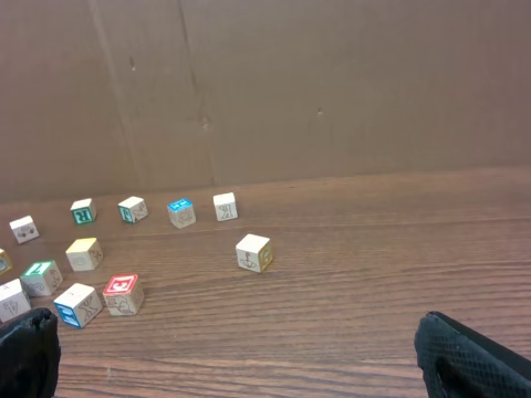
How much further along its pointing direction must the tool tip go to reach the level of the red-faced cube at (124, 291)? ~22.0 centimetres
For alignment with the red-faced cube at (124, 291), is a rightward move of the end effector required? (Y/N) N
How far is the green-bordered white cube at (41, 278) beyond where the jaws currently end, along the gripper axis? ~26.7 centimetres
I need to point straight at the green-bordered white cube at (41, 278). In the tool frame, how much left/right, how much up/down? left by 24.1 centimetres, down by 18.8 centimetres
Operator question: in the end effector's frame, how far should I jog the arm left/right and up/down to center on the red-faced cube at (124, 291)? left by 12.5 centimetres, down by 16.8 centimetres
